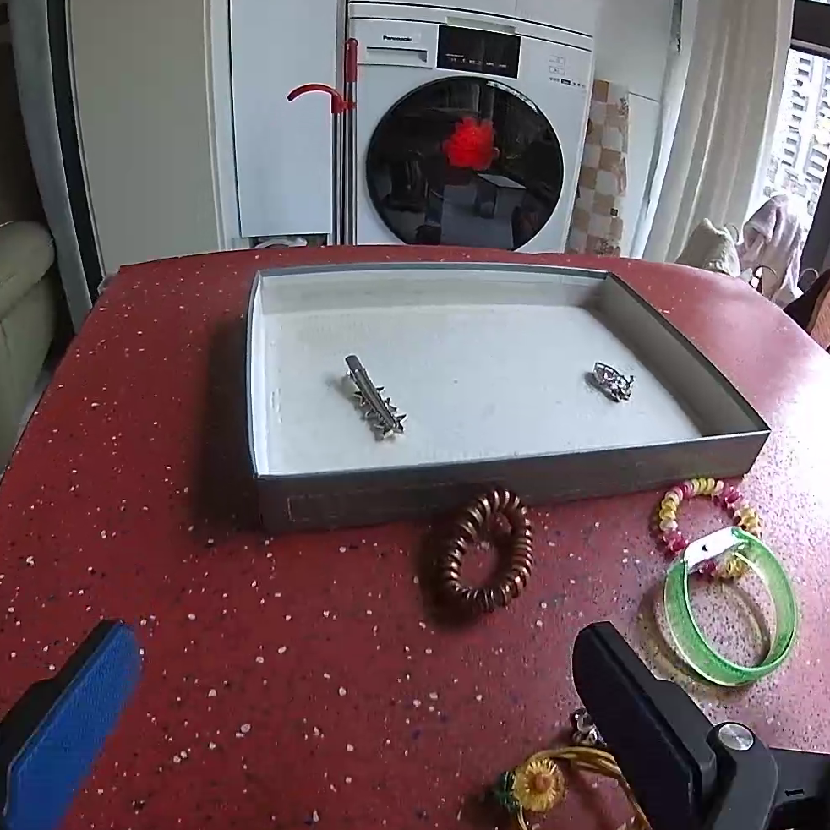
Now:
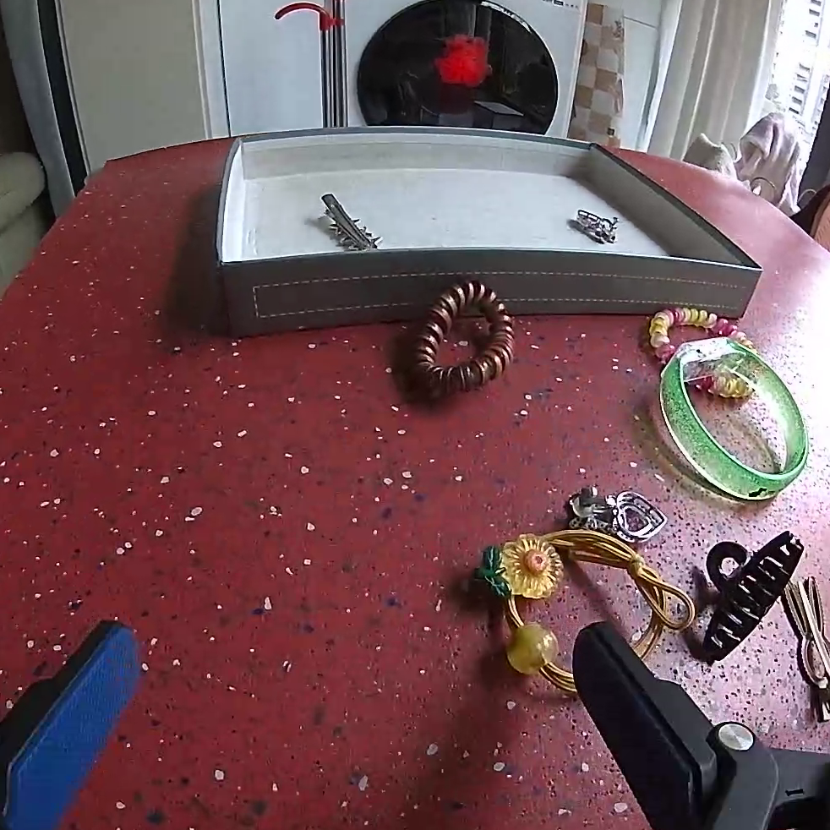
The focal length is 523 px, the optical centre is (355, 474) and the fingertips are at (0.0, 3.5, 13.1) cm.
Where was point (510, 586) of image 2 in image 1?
[520, 803]
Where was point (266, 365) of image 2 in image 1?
[300, 571]
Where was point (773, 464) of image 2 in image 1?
[763, 643]
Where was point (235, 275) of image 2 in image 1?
[270, 487]
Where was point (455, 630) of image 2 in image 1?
out of view
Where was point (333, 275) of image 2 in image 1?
[365, 486]
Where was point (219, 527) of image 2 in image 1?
[267, 745]
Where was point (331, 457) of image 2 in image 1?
[365, 678]
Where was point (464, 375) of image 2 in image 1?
[488, 598]
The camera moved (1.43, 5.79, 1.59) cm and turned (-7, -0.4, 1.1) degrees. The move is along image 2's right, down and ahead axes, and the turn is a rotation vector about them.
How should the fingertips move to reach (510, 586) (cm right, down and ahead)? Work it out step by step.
In image 1: (520, 803)
Lens distortion: too large to triangulate
Depth by eye ~ 13.6 cm
Right of the camera ~ 4.2 cm
Down from the camera ~ 3.0 cm
Offset = (right, down, depth) - fingertips = (4.2, 3.0, 13.6) - (0.0, 3.5, 13.1) = (4.2, -0.5, 0.5) cm
Between the fingers? maybe
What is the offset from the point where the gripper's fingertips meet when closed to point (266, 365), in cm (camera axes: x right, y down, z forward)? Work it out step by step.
In image 1: (300, 571)
Lens distortion: small
With the camera's turn undone = (300, 571) rotated by (7, 0.4, -1.1) degrees = (306, 507)
Disparity in y = 507 - 365 = 142 px
Pixels from centre = 507 - 474 = 33 px
Depth = (focal length * move down - pixels from centre * move ahead) / disparity = (523 * 5.79 - 33 * 1.59) / 142 = (3028.17 - 52.47) / 142 = 2975.7 / 142 = 21.0 cm
Right of the camera ~ -3.7 cm
Down from the camera ~ -4.5 cm
Offset = (right, down, depth) - fingertips = (-3.7, -4.5, 21.0) - (0.0, 3.5, 13.1) = (-3.7, -8.0, 7.9) cm
Between the fingers? no
